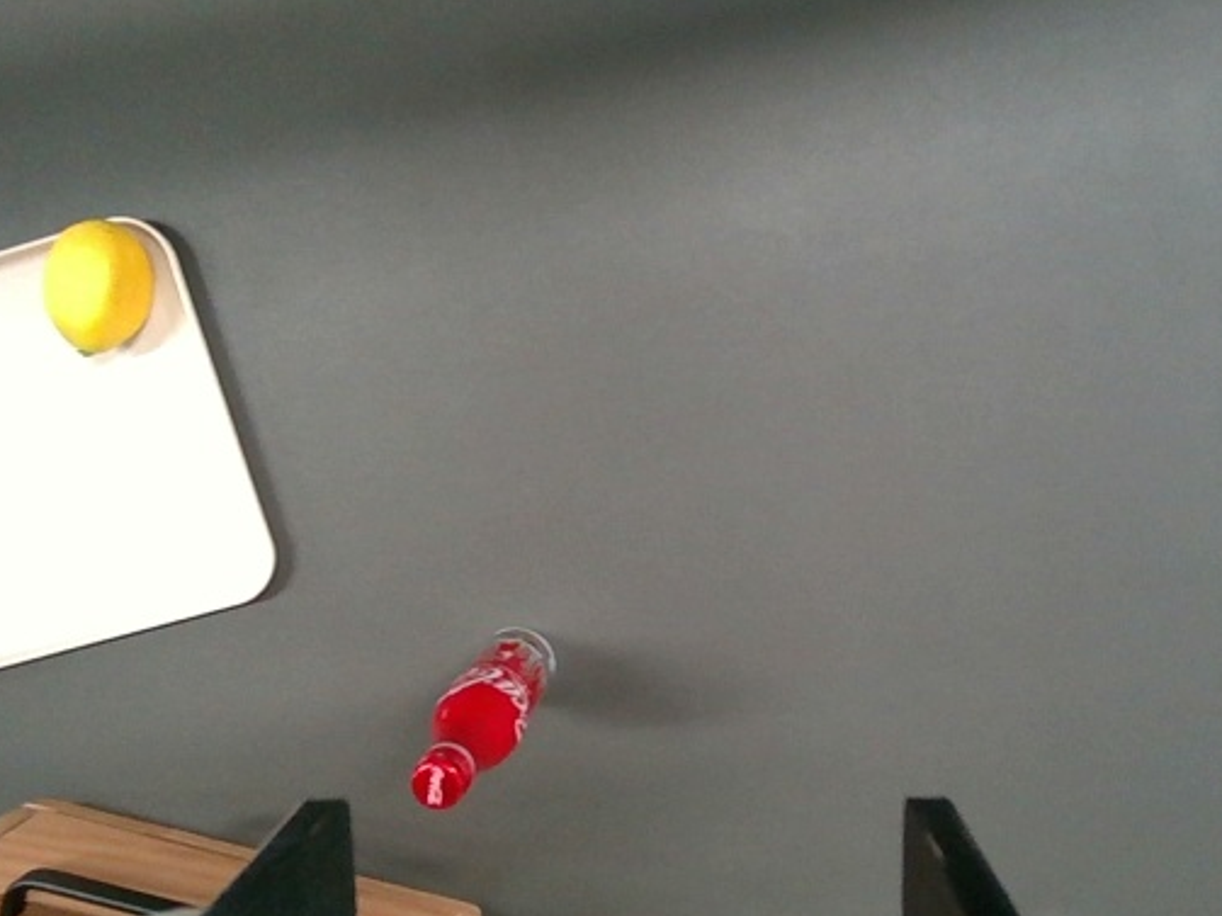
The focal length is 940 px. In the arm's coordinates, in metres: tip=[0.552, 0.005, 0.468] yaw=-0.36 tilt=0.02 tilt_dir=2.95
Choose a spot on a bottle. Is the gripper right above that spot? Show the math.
Bottle: at (484, 710)
Spot straight below the gripper: (680, 481)
Error right in the picture ≈ -0.106 m
Error up in the picture ≈ -0.109 m
Picture right, in the arm's axes = (cos(yaw), sin(yaw)) = (cos(-0.36), sin(-0.36)) = (0.936, -0.352)
Picture up, in the arm's axes = (-sin(yaw), cos(yaw)) = (0.352, 0.936)
Move = error right · picture right + error up · picture up = -0.106 · (0.936, -0.352) + (-0.109) · (0.352, 0.936) = (-0.138, -0.065) m
New position = tip + move = (0.552, 0.005) + (-0.138, -0.065) = (0.414, -0.060) m
Distance to move = √((-0.138)² + (-0.065)²) = 0.153 m
Lined up (within 0.02 m)? 0.153 ≥ 0.02, so no
